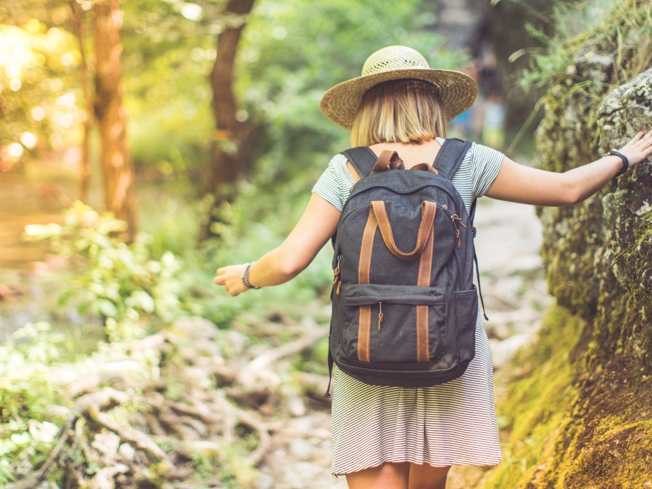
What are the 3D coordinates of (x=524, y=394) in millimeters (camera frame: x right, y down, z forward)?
(1107, 835, 3797)

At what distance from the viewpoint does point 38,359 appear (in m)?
4.23

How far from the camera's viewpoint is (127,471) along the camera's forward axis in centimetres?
356

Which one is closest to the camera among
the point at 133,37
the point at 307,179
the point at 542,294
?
the point at 542,294

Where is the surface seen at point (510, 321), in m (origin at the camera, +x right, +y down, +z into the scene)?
(1.55, 0.64, 5.72)

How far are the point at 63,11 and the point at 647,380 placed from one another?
20.7 feet

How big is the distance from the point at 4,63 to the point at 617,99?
330 cm

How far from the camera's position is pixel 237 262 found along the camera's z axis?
757 centimetres

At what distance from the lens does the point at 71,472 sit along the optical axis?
3361mm

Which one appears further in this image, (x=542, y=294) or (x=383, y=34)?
(x=383, y=34)

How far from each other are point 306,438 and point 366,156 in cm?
284

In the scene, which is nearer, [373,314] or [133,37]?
[373,314]

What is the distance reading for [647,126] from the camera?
2.66 m

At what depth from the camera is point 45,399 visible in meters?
3.74

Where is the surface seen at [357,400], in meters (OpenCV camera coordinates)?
(0.11, 0.52, 2.29)

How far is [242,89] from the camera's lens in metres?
10.8

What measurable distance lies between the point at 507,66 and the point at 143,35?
710 cm

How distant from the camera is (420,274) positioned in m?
2.01

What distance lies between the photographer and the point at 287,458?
4302 millimetres

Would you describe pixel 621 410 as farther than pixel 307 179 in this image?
No

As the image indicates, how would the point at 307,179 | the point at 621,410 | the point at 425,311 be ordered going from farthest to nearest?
the point at 307,179 → the point at 621,410 → the point at 425,311

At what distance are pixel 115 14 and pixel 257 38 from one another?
530cm

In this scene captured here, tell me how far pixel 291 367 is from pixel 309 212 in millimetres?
3412
